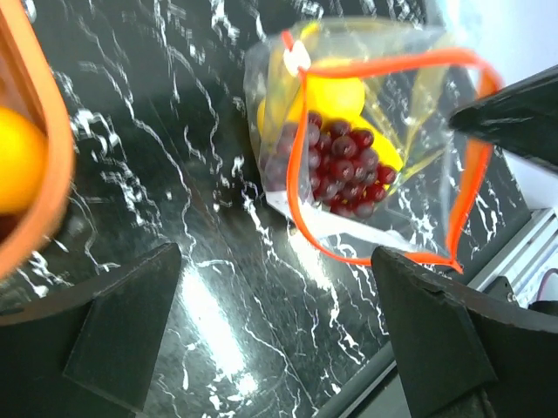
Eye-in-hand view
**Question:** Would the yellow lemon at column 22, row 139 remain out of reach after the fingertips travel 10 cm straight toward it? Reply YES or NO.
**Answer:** YES

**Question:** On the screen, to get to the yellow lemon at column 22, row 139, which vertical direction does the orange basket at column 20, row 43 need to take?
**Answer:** Down

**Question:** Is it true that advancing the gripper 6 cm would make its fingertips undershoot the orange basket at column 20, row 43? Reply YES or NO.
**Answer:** YES

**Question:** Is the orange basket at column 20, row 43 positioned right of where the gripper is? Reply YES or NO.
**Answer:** NO

